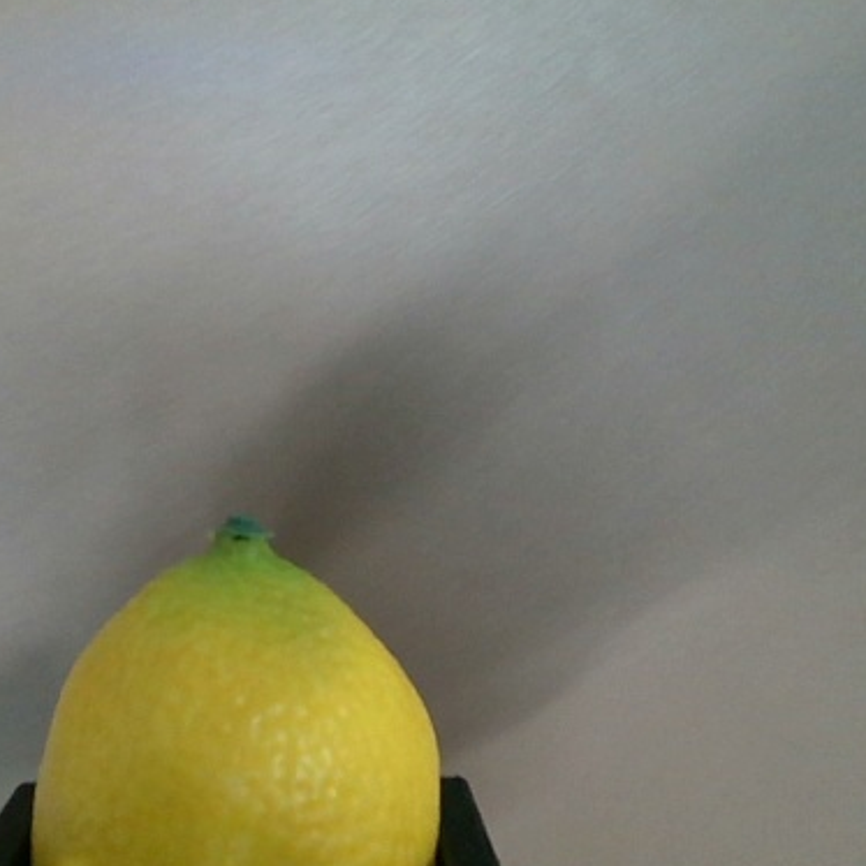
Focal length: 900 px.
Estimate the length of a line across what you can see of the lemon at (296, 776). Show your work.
True span ≈ 5.5 cm
Opposite edges: (40, 776), (438, 776)
Apparent span = 438 - 40 = 398 px
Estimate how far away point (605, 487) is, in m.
0.172
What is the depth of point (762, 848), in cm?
19.3
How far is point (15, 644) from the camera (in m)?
0.178
